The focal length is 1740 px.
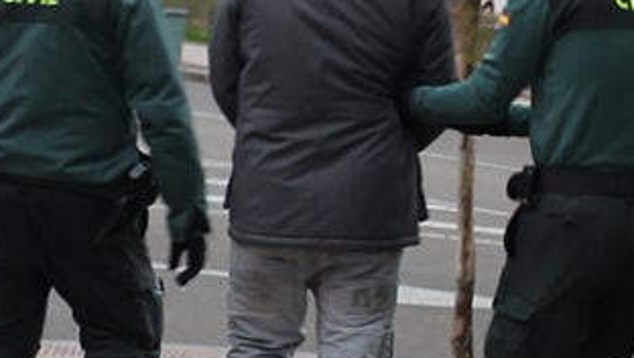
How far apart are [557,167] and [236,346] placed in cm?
106

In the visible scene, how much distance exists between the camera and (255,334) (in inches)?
196

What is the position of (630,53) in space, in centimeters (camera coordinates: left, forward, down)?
(-86, 476, -34)

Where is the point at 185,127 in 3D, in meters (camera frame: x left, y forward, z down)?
(0.37, 4.94, -0.15)

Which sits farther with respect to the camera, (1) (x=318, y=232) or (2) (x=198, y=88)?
(2) (x=198, y=88)

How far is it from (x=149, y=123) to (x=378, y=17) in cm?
71

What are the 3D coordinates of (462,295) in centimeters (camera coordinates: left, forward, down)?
(-69, 826, 55)

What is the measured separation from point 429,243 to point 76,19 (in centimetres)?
818

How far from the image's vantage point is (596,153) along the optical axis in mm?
4728

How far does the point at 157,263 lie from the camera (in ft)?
37.0

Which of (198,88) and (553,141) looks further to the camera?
(198,88)

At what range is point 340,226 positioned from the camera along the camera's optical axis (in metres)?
4.76

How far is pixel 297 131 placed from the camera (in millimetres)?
4803

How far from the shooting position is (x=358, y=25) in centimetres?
481

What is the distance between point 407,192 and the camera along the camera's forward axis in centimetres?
490

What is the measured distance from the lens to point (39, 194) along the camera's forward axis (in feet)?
16.0

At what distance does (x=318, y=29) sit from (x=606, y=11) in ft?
2.60

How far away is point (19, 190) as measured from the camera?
4.88 metres

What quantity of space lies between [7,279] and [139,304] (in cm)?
39

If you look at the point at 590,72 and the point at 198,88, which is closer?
the point at 590,72

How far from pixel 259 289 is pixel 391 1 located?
35.3 inches
